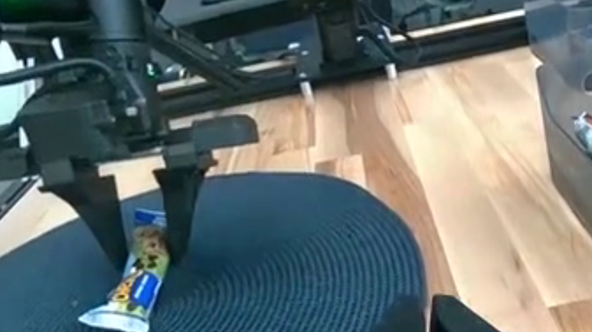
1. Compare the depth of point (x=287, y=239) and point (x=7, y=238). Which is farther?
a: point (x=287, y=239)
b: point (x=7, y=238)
b
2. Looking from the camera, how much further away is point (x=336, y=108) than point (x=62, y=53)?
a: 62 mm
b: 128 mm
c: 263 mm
c
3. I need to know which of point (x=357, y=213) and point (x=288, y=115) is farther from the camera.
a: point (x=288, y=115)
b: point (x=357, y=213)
a
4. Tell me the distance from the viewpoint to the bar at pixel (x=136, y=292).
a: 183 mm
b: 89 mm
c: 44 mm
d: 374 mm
d
